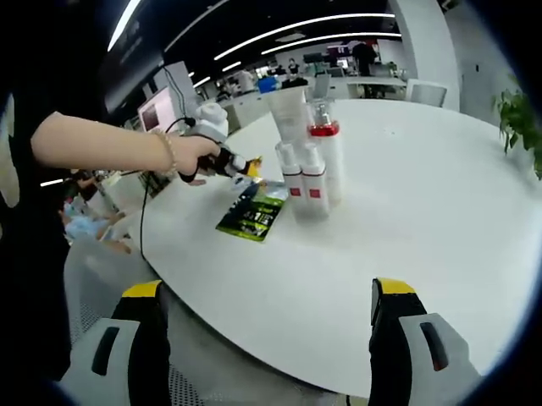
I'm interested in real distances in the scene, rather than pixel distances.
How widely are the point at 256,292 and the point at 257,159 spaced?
39.0 cm

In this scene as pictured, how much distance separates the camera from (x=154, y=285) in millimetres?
85

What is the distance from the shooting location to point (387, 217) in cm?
22.8

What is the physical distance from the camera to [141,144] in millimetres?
186

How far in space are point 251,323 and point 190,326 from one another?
0.10m

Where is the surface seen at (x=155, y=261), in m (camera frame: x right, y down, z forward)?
(-0.237, 0.122, 0.310)

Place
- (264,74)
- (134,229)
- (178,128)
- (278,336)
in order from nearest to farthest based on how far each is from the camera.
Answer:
1. (278,336)
2. (134,229)
3. (178,128)
4. (264,74)

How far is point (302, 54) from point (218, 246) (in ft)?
20.35

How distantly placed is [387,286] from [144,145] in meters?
0.29

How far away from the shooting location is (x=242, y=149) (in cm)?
63.0

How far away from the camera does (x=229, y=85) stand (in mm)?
4486

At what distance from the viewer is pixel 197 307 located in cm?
21.1

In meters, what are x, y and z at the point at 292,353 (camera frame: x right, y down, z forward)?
(0.026, 0.156, 0.138)

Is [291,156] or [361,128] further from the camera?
[361,128]

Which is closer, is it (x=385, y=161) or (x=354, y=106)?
(x=385, y=161)

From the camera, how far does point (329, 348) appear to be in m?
0.13

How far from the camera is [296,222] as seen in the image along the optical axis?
0.28 m
